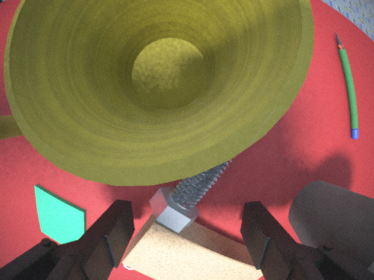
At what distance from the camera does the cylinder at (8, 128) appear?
7.3 centimeters
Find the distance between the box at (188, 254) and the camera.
8.7 centimeters
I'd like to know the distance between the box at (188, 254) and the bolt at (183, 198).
3.8 centimeters
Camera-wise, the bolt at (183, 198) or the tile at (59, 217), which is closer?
the bolt
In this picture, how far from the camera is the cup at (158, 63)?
9.1 centimeters
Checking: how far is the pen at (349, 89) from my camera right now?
8.9 centimeters
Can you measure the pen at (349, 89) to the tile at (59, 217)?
26.0 centimeters
